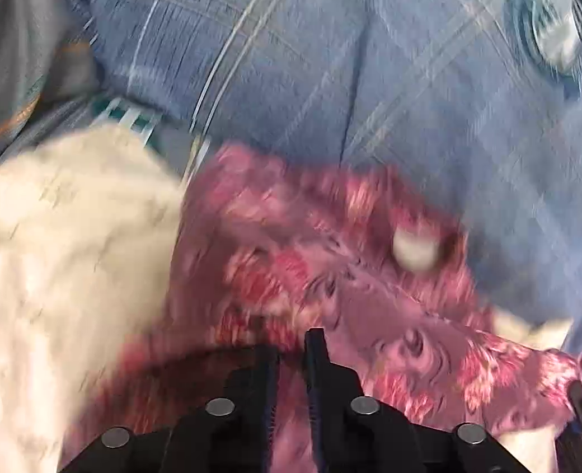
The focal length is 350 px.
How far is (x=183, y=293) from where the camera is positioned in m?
0.157

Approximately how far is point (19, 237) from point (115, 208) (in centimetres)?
6.9

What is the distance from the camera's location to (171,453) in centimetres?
6.0

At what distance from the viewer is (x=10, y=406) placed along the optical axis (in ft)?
0.408

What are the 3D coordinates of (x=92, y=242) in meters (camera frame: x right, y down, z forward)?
(-0.126, 0.003, 0.194)

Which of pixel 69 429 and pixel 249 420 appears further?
pixel 69 429

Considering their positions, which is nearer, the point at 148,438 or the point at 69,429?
the point at 148,438

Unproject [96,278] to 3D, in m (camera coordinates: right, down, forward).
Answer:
(-0.118, 0.025, 0.185)

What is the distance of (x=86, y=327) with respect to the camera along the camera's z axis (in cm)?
16.7

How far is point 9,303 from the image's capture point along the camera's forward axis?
0.147 m

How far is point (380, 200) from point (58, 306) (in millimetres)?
258

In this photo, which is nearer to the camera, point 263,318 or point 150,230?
point 263,318

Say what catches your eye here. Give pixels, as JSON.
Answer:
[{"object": "cloth", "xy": [342, 272]}]

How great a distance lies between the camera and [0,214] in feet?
0.526

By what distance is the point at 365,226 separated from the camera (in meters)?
0.280

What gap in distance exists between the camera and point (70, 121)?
251 millimetres

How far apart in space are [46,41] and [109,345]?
24.6 centimetres

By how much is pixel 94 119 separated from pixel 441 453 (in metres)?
0.333
